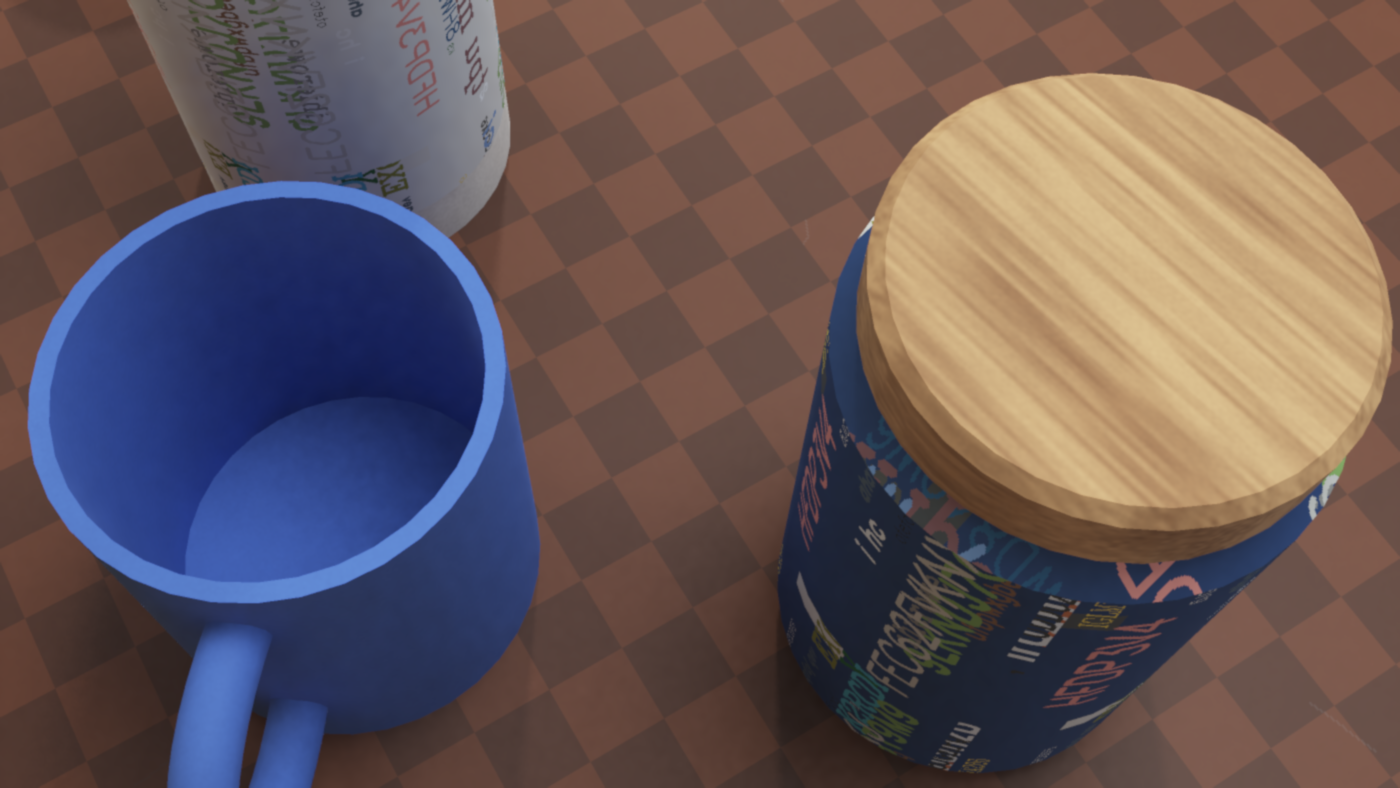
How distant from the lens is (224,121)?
283 mm

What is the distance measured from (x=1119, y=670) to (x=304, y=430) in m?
0.165

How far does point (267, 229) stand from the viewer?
24.9cm

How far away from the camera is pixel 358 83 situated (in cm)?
27.2

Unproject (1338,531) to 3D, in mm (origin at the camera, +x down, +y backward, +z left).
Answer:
(27, -304, -127)

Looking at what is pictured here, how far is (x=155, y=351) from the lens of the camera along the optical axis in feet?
0.844

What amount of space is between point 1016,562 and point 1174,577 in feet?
0.064

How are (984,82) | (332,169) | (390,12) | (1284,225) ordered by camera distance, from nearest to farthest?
1. (1284,225)
2. (390,12)
3. (332,169)
4. (984,82)

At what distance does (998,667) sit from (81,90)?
0.244m

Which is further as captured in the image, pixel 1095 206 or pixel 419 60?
pixel 419 60

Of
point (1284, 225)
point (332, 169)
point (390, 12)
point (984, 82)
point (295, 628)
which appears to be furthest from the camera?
point (984, 82)

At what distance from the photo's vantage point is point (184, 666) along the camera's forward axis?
0.286 metres

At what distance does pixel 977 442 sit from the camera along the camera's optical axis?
176 millimetres

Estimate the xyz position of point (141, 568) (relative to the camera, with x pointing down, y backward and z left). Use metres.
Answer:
(0.024, -0.214, 0.078)

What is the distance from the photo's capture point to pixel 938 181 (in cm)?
19.1

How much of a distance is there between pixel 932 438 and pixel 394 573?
0.085 metres

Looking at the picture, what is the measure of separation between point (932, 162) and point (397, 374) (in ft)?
0.452

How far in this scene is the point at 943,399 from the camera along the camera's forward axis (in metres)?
0.178

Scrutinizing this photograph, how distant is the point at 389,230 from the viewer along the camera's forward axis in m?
0.244

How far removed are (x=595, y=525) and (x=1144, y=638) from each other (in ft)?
0.410

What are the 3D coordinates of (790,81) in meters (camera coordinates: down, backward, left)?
(-0.071, -0.349, -0.021)

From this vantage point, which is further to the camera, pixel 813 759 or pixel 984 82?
pixel 984 82
